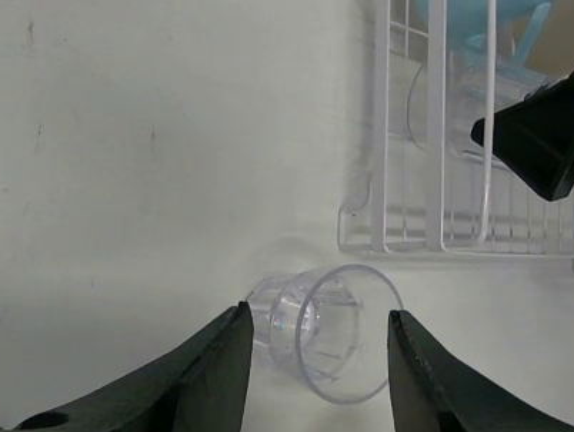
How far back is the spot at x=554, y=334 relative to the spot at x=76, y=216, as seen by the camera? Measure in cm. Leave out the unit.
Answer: 24.7
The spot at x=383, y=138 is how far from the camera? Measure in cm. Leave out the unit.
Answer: 45.1
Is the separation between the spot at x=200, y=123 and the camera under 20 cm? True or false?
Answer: false
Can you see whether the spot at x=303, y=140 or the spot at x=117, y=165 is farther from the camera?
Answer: spot at x=303, y=140
